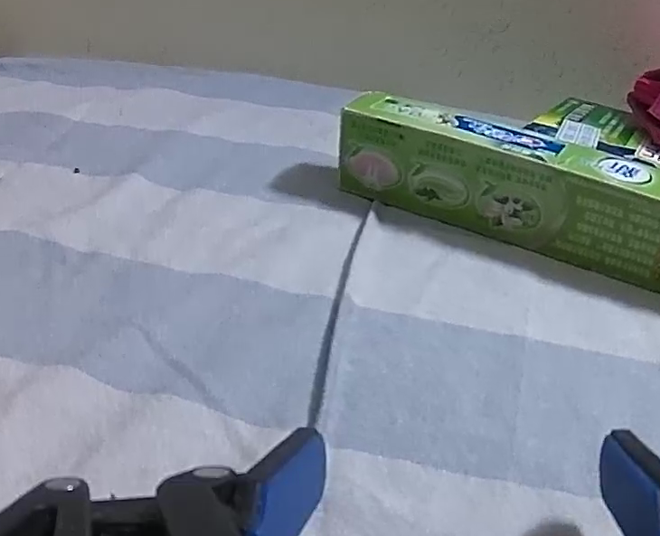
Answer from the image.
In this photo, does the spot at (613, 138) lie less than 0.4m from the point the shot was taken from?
Yep
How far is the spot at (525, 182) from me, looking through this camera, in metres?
0.251
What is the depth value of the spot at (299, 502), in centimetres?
12.6
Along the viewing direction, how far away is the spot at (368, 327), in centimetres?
21.8
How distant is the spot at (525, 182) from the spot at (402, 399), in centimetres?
10.8
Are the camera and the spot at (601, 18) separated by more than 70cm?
Nope
